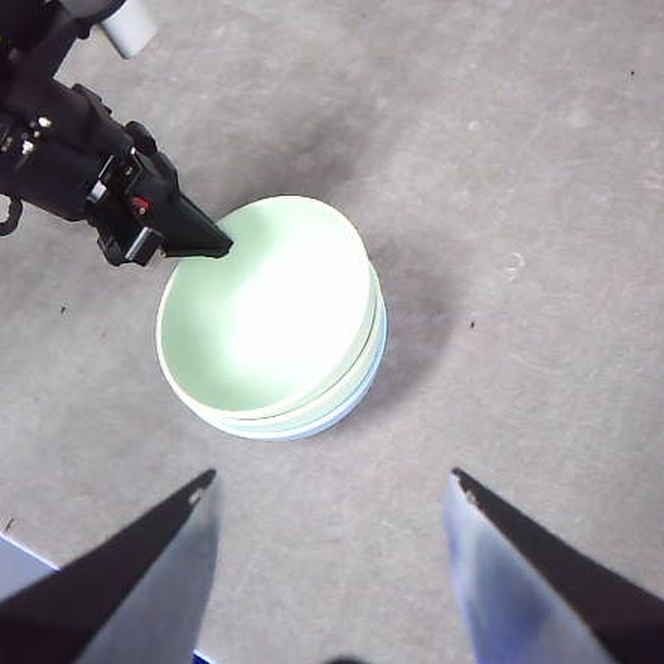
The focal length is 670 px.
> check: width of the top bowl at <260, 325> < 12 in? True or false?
true
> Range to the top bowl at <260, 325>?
0.431 m
